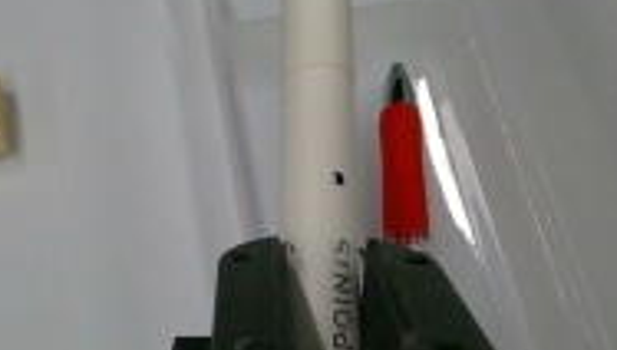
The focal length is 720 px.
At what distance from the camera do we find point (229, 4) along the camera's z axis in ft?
0.75

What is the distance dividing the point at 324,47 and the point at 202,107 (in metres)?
0.11

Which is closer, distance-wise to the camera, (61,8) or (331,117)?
(331,117)

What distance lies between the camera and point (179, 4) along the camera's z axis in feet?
0.74

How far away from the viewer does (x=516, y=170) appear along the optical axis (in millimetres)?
208

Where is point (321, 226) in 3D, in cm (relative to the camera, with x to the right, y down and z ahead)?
(0.2, 0.7, 9.2)

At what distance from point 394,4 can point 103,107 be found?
96 mm

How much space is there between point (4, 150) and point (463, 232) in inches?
5.02

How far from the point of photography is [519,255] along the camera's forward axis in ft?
0.64

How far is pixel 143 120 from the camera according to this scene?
0.21m

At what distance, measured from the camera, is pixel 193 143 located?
0.20 m

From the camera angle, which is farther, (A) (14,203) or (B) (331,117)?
(A) (14,203)

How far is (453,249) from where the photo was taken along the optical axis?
19.4 centimetres

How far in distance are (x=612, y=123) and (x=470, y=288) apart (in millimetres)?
53

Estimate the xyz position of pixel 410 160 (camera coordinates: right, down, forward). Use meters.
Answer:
(0.027, -0.003, 0.194)

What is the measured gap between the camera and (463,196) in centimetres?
20.2

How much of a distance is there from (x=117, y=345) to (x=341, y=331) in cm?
10.4

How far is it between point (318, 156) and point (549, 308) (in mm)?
118

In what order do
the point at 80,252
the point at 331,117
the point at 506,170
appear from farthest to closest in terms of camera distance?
the point at 506,170, the point at 80,252, the point at 331,117

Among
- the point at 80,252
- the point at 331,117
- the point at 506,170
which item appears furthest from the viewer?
the point at 506,170

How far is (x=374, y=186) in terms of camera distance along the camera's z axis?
7.92 inches

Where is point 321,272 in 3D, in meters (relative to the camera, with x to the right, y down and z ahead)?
(0.002, 0.012, 0.090)

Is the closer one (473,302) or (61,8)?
(473,302)
